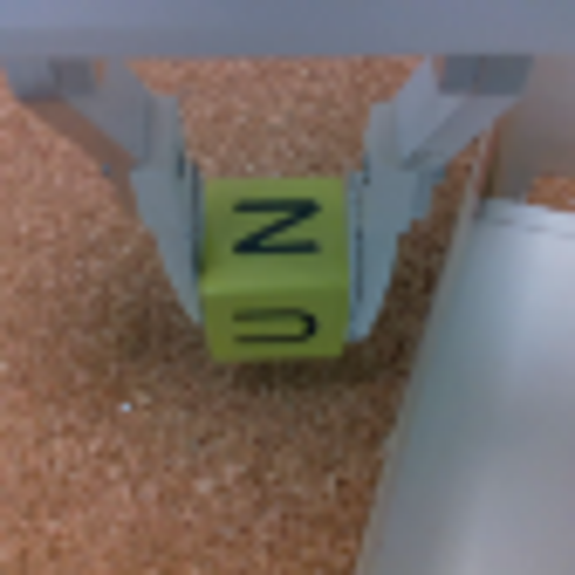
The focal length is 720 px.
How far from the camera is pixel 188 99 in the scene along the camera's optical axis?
274 millimetres

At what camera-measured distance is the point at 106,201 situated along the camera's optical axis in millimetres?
256

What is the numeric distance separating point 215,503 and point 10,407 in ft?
0.238

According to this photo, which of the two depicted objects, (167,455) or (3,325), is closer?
(167,455)

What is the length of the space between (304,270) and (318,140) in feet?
0.289

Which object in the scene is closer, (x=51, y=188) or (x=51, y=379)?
(x=51, y=379)

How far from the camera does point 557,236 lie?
0.350 meters

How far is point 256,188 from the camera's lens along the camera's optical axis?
193 millimetres

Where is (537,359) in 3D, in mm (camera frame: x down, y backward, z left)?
(32, -322, -108)

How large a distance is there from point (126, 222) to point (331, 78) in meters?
0.093

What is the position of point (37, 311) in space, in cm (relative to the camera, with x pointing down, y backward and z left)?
(0.8, -23.8, 8.4)

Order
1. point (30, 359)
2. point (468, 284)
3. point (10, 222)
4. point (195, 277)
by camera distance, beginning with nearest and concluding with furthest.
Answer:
1. point (195, 277)
2. point (30, 359)
3. point (10, 222)
4. point (468, 284)

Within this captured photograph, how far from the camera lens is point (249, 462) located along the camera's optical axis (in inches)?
8.03

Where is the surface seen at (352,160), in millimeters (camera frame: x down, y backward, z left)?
(-44, -250, -20)

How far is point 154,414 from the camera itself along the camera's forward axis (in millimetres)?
215

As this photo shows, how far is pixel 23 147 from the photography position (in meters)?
0.273

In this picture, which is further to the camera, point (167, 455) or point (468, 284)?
point (468, 284)

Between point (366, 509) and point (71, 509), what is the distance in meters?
0.083

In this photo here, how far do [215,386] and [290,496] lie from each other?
0.040 m

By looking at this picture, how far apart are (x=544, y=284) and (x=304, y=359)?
16.9 centimetres

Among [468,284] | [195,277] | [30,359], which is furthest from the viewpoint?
[468,284]

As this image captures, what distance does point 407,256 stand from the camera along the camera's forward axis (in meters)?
0.228

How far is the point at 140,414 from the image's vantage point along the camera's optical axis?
216 mm
